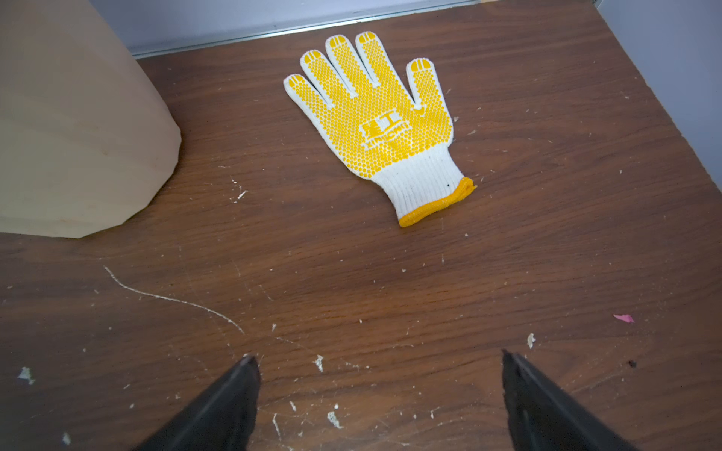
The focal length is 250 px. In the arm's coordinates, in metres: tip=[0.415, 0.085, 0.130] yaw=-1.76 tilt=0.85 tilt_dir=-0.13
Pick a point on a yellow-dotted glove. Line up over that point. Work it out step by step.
Yellow-dotted glove: at (387, 132)
Spot straight below the gripper: (382, 353)
Error right in the image ≈ 0.006 m
Error up in the image ≈ 0.184 m
Image right, in the arm's axes = (cos(yaw), sin(yaw)) = (cos(-1.76), sin(-1.76)) = (-0.188, -0.982)
Image up, in the arm's axes = (-sin(yaw), cos(yaw)) = (0.982, -0.188)
Move = error right × image right + error up × image up = 0.006 × (-0.188, -0.982) + 0.184 × (0.982, -0.188) = (0.180, -0.040) m
Goal = tip + move = (0.415, 0.085) + (0.180, -0.040) = (0.595, 0.045) m
Length of the move = √(0.180² + (-0.040)²) = 0.184 m
Lined up before the move (within 0.02 m)? 0.184 ≥ 0.02, so no
